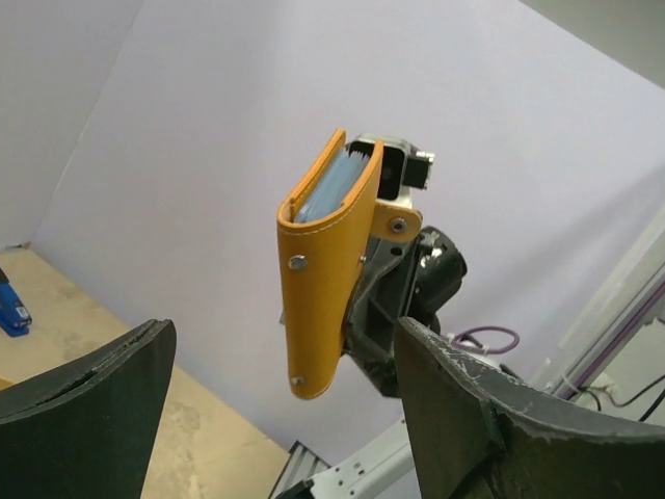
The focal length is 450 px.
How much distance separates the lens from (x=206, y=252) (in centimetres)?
88.5

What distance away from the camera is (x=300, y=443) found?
883 mm

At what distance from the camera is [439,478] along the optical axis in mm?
100

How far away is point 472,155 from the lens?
0.817m

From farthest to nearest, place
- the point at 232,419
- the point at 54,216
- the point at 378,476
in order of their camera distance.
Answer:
1. the point at 54,216
2. the point at 232,419
3. the point at 378,476

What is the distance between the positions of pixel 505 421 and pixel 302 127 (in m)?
0.816

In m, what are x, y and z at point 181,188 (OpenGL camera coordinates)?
(-0.306, 0.123, -0.885)

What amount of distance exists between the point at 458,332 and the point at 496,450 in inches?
32.28

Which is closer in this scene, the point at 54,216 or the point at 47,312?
the point at 47,312

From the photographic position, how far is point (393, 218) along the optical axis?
22.6 centimetres

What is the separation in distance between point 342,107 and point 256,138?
0.174m

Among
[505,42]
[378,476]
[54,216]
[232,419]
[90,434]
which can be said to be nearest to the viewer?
[90,434]

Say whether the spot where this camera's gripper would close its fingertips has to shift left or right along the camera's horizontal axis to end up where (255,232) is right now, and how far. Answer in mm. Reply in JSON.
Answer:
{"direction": "left", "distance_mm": 135}

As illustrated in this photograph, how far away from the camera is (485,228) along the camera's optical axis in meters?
0.828

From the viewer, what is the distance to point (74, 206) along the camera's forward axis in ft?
3.063

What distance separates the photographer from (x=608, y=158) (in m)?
0.791

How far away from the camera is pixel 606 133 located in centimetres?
78.6

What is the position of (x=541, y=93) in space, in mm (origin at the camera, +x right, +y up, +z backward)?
(360, 270, -791)

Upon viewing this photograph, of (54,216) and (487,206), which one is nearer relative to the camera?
(487,206)

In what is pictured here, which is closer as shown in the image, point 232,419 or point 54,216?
point 232,419

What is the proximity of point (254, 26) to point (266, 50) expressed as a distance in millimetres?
52

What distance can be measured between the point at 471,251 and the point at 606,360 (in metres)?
0.271

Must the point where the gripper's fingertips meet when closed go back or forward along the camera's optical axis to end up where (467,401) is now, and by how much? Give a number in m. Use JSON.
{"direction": "back", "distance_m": 0.062}

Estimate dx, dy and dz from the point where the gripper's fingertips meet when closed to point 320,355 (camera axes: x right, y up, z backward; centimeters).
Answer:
(1.1, -1.8, -4.0)

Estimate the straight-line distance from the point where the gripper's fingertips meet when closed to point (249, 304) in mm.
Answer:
749

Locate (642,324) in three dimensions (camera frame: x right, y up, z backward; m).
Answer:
(0.468, -0.114, -0.696)

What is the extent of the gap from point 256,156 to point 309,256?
2.434 feet
